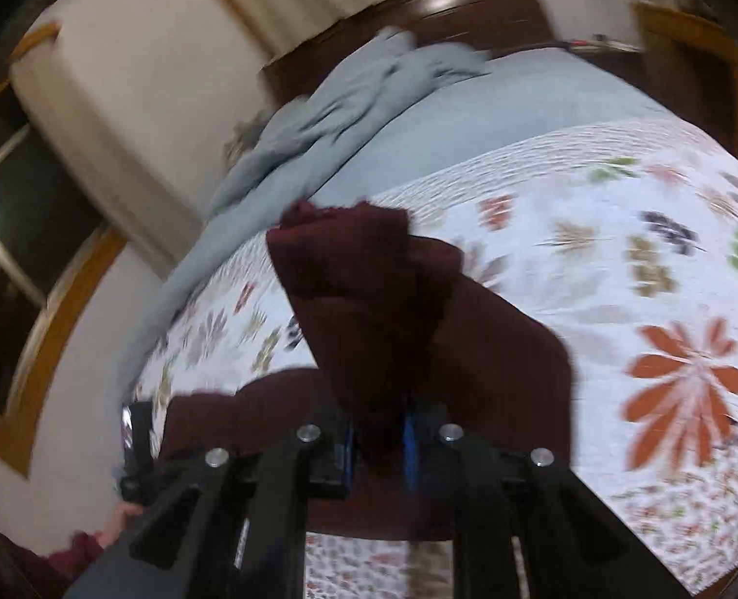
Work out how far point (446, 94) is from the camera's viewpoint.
93.4 cm
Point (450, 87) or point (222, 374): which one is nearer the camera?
point (222, 374)
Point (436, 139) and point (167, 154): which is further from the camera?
point (167, 154)
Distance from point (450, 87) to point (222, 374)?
128.6 cm
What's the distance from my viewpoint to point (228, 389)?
50.3 cm
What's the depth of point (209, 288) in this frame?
80.7 cm
